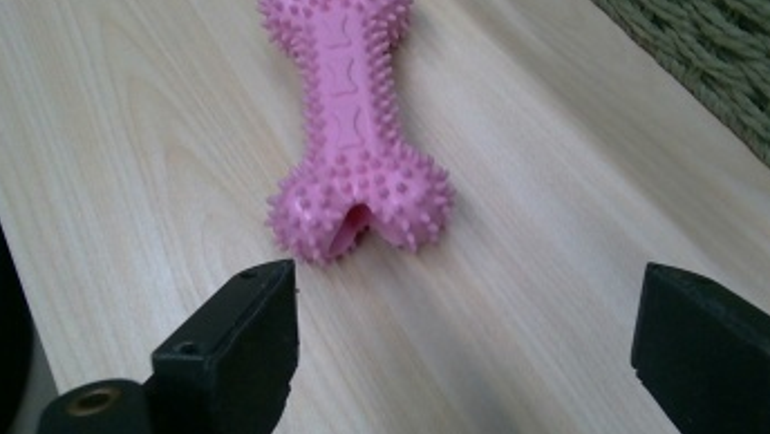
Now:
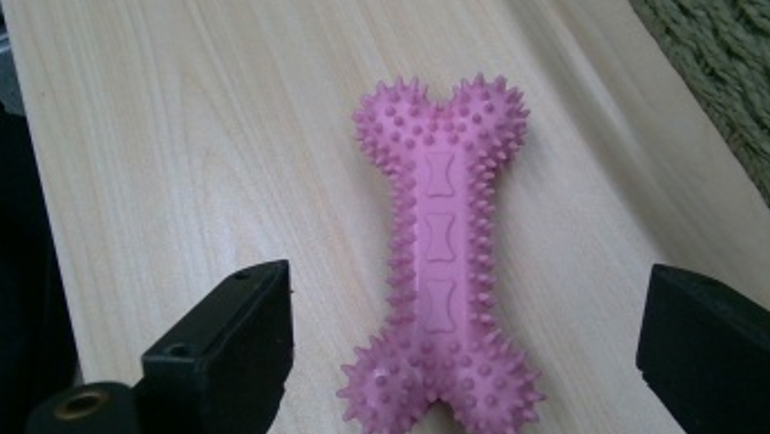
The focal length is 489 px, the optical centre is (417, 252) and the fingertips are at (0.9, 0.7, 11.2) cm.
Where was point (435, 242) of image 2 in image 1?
[338, 79]
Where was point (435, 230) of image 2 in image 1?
[336, 71]
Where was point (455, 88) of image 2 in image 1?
out of view
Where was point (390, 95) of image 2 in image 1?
out of view
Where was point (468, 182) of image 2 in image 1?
[363, 35]
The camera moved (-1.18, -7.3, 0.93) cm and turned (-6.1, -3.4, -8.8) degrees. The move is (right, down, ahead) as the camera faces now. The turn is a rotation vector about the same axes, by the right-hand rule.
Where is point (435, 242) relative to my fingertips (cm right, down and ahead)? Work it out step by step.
Same point in image 1: (338, 79)
Lens distortion: small
With the camera's turn undone = (338, 79) rotated by (6.1, 3.4, 8.8) degrees = (397, 11)
Shift in y = 11 - 242 = -231 px
Pixels from centre = 11 - 252 = -241 px
Depth = (focal length * move down - pixels from centre * move ahead) / shift = (489 * (-7.3) - (-241) * 0.93) / (-231) = (-3569.7 - (-224.13)) / (-231) = -3345.57 / (-231) = 14.5 cm
Right of the camera = (x - centre x) * depth / focal length = (435 - 417) * 14.5 / 489 = 0.5 cm
Down from the camera = (y - centre y) * depth / focal length = (242 - 252) * 14.5 / 489 = -0.3 cm
From the fingertips = (right, down, depth) - fingertips = (0.5, -0.3, 14.5) - (0.9, 0.7, 11.2) = (-0.4, -1.0, 3.3) cm
Between the fingers? no
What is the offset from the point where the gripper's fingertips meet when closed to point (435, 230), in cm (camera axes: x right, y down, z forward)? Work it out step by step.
Same point in image 1: (336, 71)
Lens distortion: small
With the camera's turn undone = (336, 71) rotated by (6.1, 3.4, 8.8) degrees = (396, 2)
Shift in y = 2 - 230 = -228 px
Pixels from centre = 2 - 252 = -250 px
Depth = (focal length * move down - pixels from centre * move ahead) / shift = (489 * (-7.3) - (-250) * 0.93) / (-228) = (-3569.7 - (-232.5)) / (-228) = -3337.2 / (-228) = 14.6 cm
Right of the camera = (x - centre x) * depth / focal length = (435 - 417) * 14.6 / 489 = 0.5 cm
Down from the camera = (y - centre y) * depth / focal length = (230 - 252) * 14.6 / 489 = -0.7 cm
From the fingertips = (right, down, depth) - fingertips = (0.5, -0.7, 14.6) - (0.9, 0.7, 11.2) = (-0.4, -1.4, 3.4) cm
Between the fingers? no
